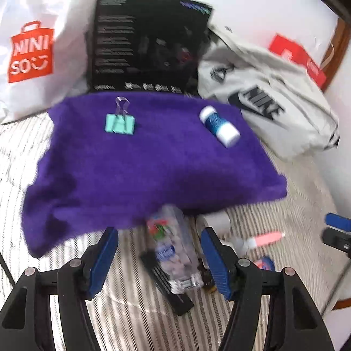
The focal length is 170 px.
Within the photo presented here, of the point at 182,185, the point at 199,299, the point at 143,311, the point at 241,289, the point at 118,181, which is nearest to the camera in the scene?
the point at 241,289

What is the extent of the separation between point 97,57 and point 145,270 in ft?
1.158

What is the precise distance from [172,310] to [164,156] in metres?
0.196

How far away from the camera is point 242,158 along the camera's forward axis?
28.1 centimetres

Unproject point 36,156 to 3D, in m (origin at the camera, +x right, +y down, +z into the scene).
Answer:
(-0.206, -0.034, 0.184)

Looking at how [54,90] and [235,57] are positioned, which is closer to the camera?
[54,90]

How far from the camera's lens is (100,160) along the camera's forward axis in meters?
0.202

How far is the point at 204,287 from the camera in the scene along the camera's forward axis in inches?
5.99

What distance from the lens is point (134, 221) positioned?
160 mm

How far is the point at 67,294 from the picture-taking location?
4.3 centimetres

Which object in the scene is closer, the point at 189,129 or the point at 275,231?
the point at 275,231

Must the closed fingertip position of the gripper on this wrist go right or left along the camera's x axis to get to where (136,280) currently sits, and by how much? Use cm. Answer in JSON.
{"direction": "left", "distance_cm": 2.5}

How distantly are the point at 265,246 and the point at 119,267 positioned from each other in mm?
201

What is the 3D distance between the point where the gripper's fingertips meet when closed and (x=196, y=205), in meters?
0.058

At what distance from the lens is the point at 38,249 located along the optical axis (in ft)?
0.340

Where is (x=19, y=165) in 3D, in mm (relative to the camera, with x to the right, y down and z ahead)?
(-232, -22, 166)

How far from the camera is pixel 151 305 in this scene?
0.129m

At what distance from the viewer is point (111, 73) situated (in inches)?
10.59

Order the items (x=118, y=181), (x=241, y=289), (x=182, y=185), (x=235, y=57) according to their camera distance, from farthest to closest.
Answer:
1. (x=235, y=57)
2. (x=182, y=185)
3. (x=118, y=181)
4. (x=241, y=289)

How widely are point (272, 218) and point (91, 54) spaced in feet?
1.418

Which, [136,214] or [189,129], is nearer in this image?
[136,214]

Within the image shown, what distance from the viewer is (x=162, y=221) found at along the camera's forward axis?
14.6 cm

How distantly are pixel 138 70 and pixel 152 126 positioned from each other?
0.455 ft

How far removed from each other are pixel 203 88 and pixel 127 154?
257 millimetres

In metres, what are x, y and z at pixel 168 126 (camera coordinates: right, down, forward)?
(-0.011, -0.082, 0.274)

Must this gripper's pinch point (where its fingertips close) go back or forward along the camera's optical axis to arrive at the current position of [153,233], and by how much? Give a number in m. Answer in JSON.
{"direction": "forward", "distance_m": 0.024}

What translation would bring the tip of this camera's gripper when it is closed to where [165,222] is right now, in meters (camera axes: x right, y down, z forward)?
(0.003, -0.002, 0.018)
